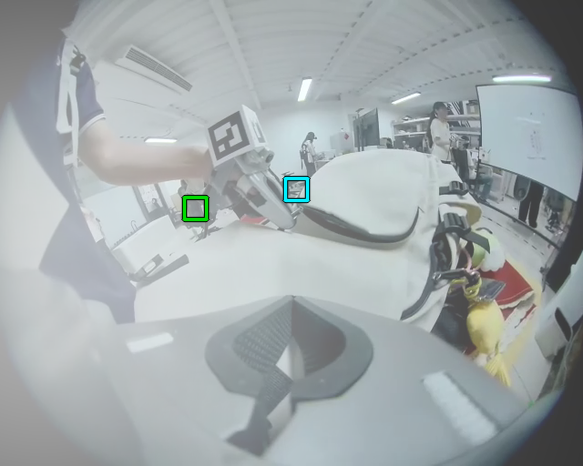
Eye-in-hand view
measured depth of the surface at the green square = 1.95 m
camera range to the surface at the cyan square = 3.62 m
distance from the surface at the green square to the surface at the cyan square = 2.48 m
